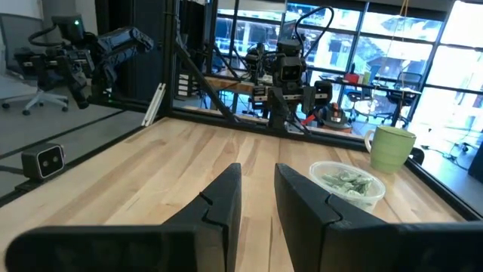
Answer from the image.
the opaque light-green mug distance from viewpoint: 57.9 cm.
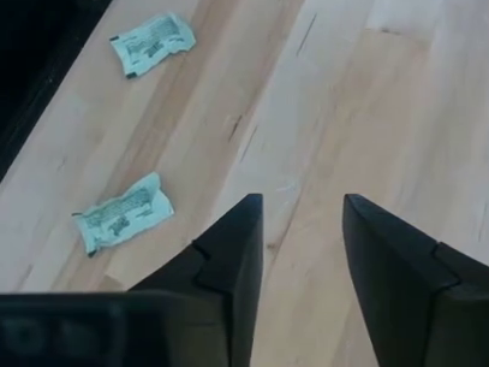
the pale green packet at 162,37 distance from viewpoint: 26.8 cm.
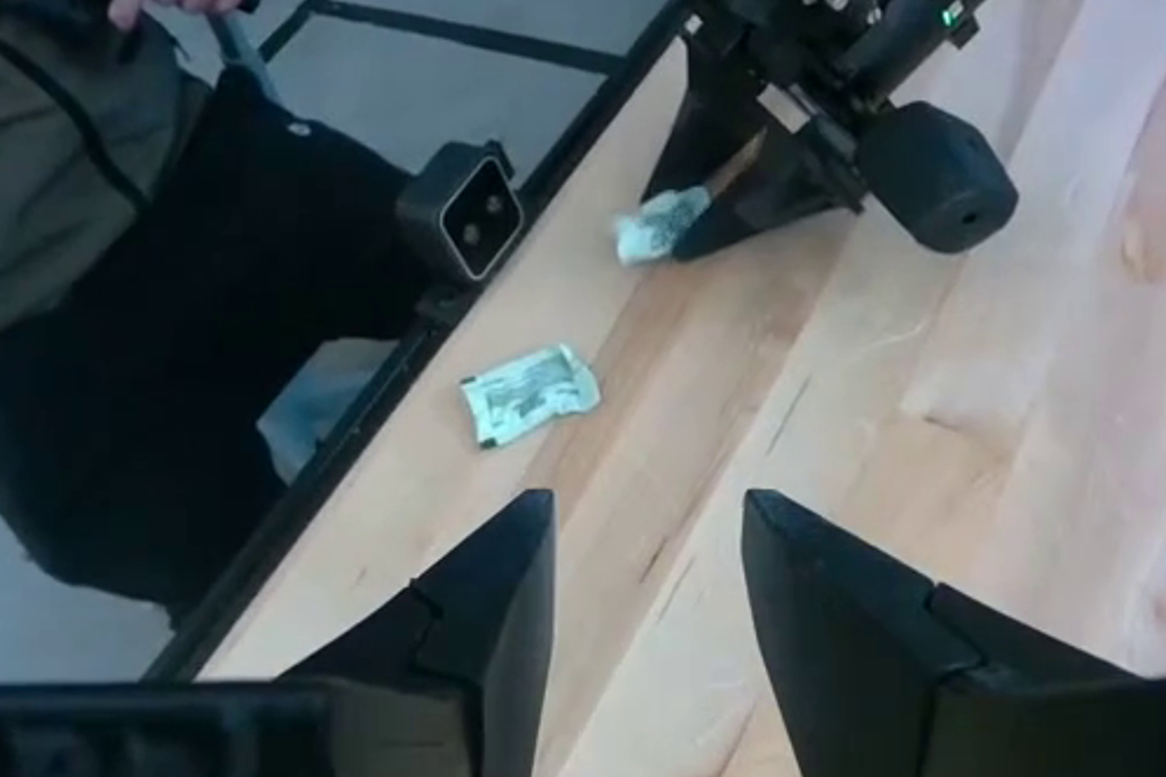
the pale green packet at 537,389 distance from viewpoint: 31.6 cm.
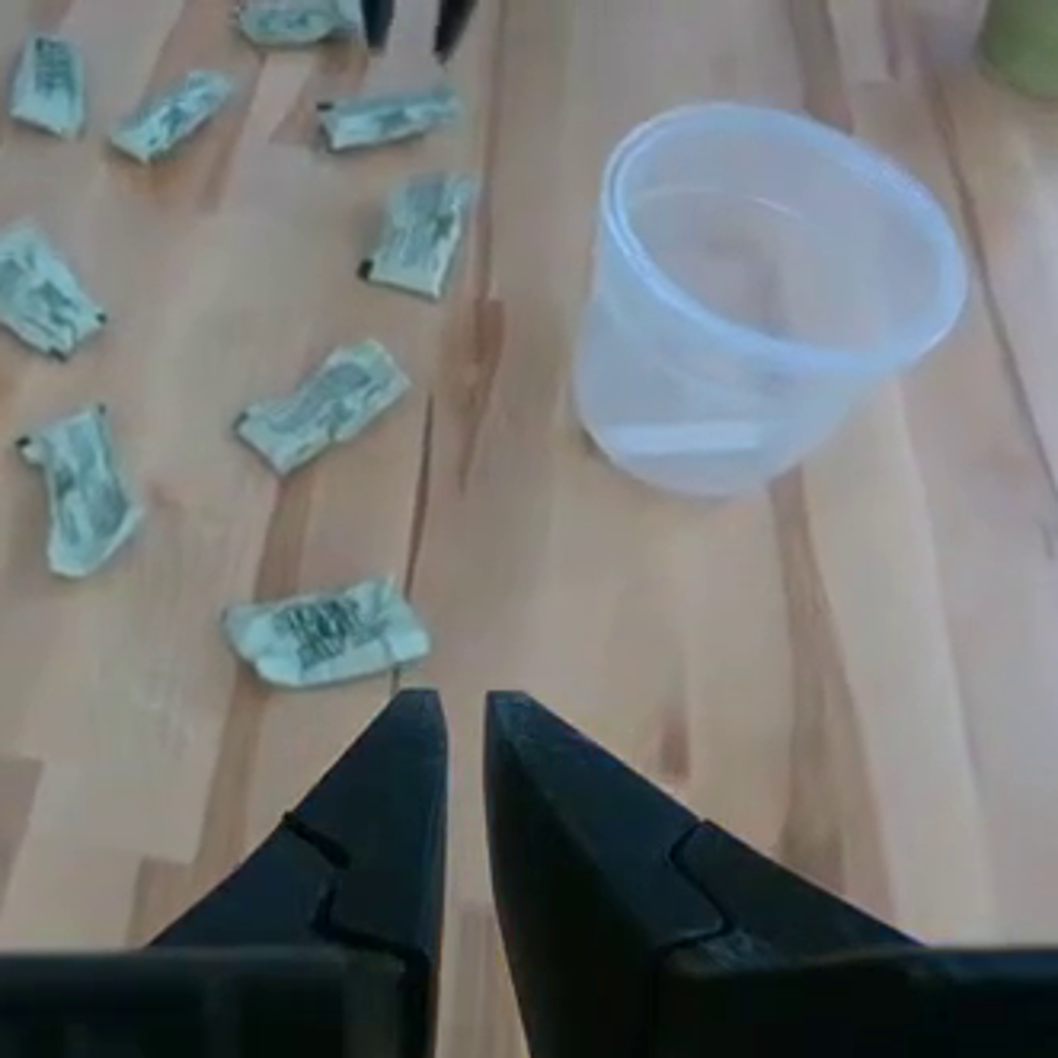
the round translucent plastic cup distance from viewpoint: 34.8 cm.
